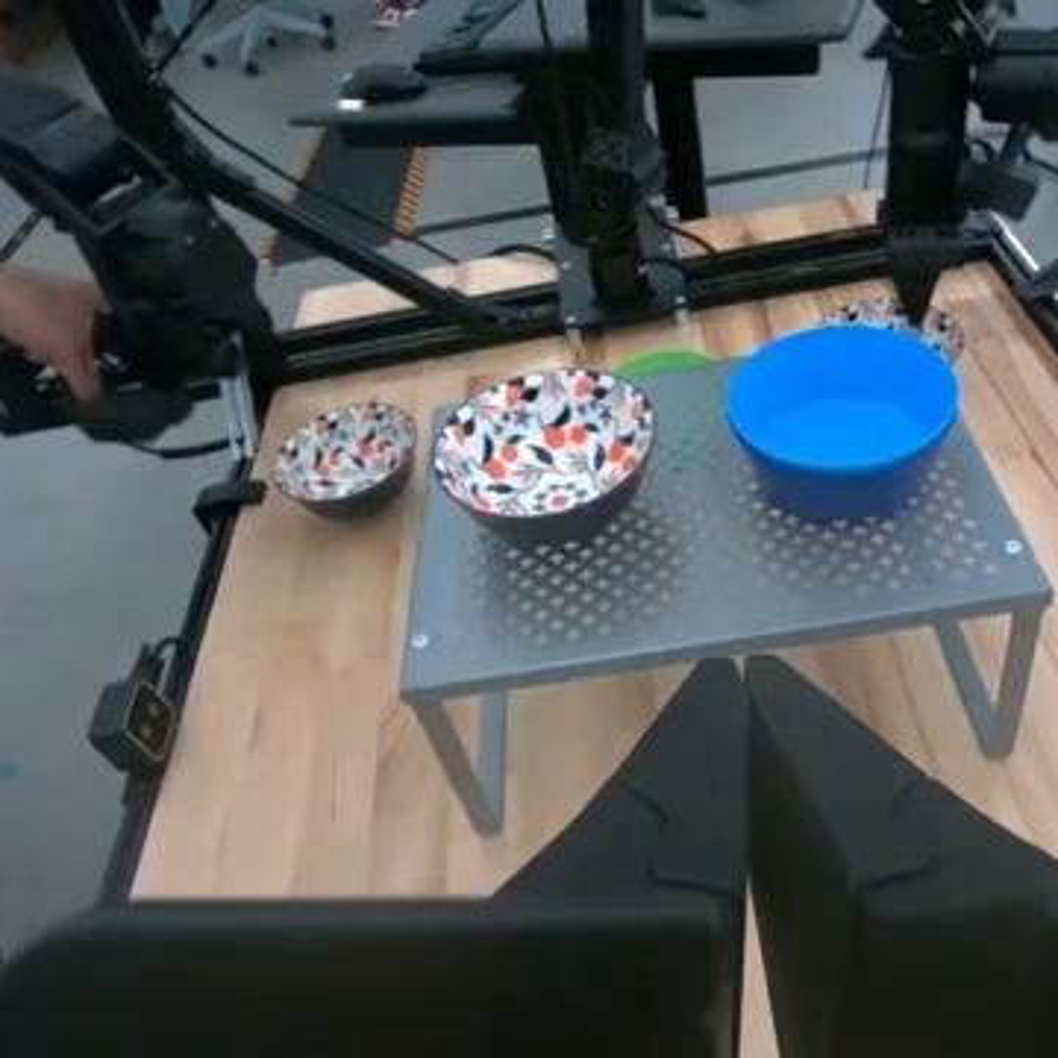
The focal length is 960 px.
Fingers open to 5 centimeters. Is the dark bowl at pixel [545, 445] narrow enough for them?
no

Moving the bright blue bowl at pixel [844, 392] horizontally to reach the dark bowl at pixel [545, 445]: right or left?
left

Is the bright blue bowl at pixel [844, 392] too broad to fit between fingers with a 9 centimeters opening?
yes

